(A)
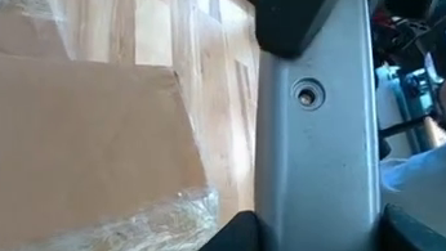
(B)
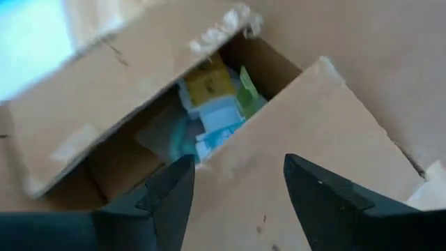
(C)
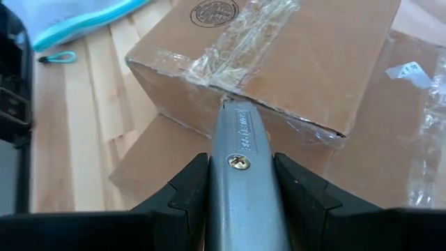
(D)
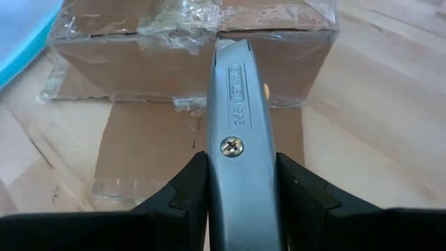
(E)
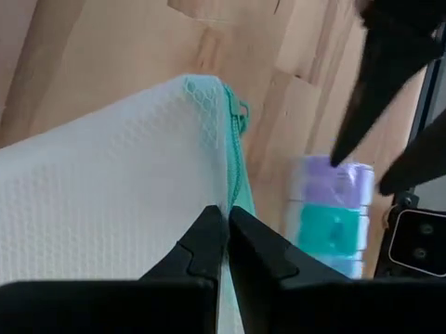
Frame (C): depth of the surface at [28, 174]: 28.6 centimetres
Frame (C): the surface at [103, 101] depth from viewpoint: 32.8 centimetres
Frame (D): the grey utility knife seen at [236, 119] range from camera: 9.8 centimetres
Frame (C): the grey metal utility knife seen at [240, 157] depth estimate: 9.0 centimetres
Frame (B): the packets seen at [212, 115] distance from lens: 21.9 centimetres
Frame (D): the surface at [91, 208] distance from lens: 21.4 centimetres
